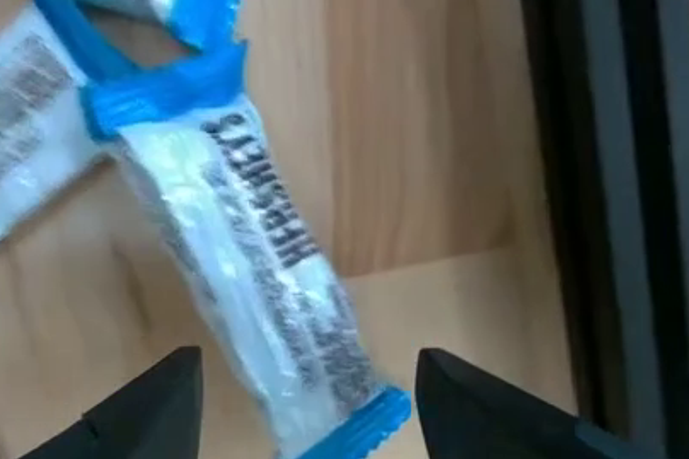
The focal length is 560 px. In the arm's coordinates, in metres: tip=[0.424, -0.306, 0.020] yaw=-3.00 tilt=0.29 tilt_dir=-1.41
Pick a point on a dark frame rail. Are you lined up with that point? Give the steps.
Dark frame rail: pixel (616, 203)
Going straight down, the gripper lands at: (326, 380)
Gap right in the picture ≈ 0.059 m
Gap up in the picture ≈ 0.035 m
Picture right, in the arm's axes = (cos(yaw), sin(yaw)) = (cos(-3.00), sin(-3.00)) = (-0.990, -0.141)
Picture up, in the arm's axes = (-sin(yaw), cos(yaw)) = (0.141, -0.990)
Move = gap right × picture right + gap up × picture up = 0.059 × (-0.990, -0.141) + 0.035 × (0.141, -0.990) = (-0.053, -0.043) m
Target = tip + move = (0.424, -0.306) + (-0.053, -0.043) = (0.371, -0.349) m
Length of the move = √((-0.053)² + (-0.043)²) = 0.068 m
Lined up (within 0.02 m)? 0.068 ≥ 0.02, so no
